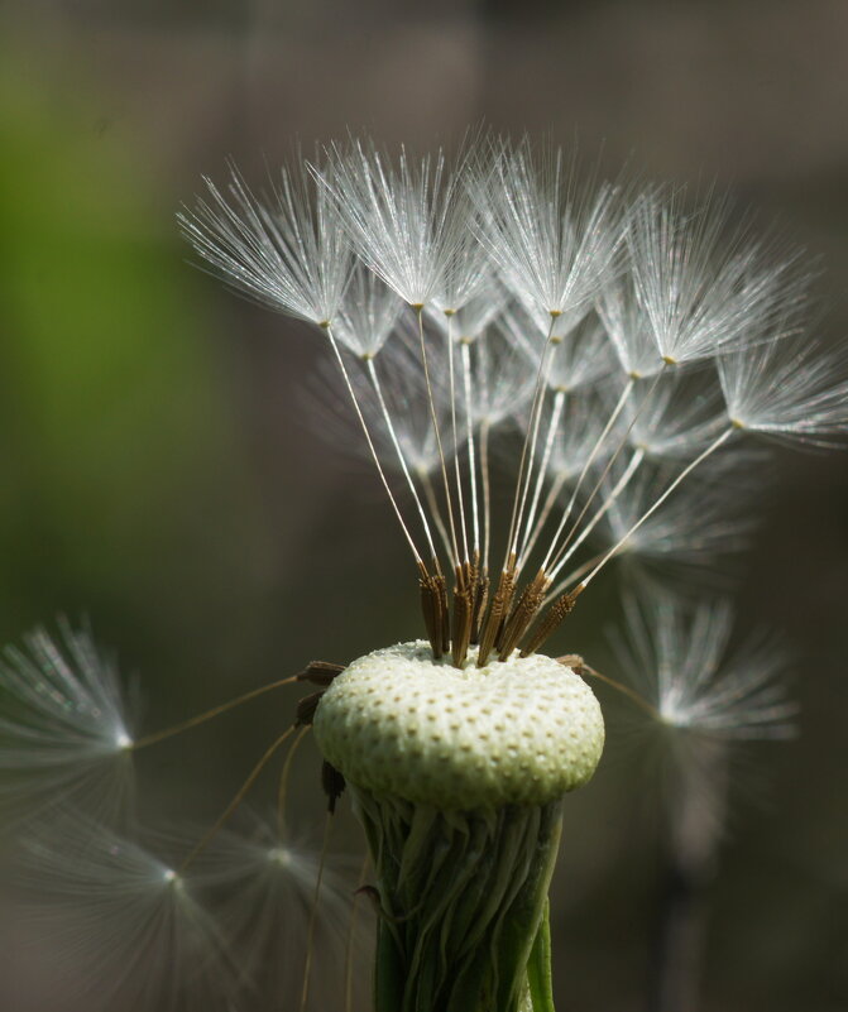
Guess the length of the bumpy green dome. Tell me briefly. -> 1.0 cm.
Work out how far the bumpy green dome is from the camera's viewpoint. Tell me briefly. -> 5.9 cm or so.
